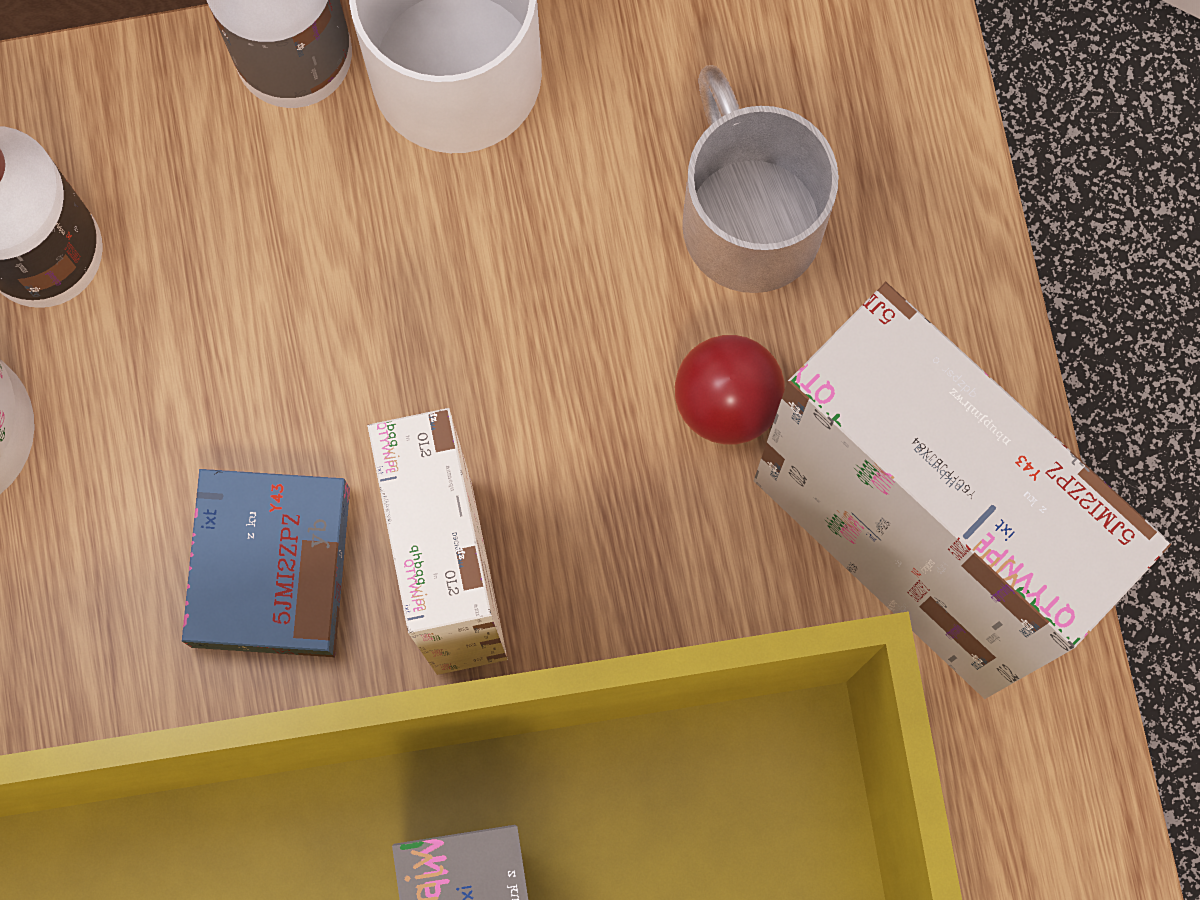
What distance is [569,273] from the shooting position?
1210 millimetres

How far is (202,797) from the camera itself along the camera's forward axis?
1.16 m

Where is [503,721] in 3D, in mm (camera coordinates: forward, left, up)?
(1077, 44, -125)

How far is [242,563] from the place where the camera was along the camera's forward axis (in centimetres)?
115.2

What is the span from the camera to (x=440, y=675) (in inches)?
46.06

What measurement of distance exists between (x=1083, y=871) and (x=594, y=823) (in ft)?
0.79

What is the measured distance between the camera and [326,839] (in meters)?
1.15

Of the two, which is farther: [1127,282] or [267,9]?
[1127,282]

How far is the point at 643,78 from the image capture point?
1.23m

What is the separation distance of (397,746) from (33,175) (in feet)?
1.05

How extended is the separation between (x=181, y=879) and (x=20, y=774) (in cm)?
17.7

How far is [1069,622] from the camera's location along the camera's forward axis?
946mm

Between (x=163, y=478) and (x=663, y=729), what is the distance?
284 millimetres

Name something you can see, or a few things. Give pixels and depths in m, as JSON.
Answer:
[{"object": "box", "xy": [950, 497], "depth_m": 0.956}]

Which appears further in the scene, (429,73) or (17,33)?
(17,33)

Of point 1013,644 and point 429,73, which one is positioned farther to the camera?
point 429,73

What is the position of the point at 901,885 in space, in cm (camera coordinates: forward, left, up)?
(107.5, -13.9, -20.0)

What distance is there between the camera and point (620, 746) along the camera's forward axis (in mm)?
1160
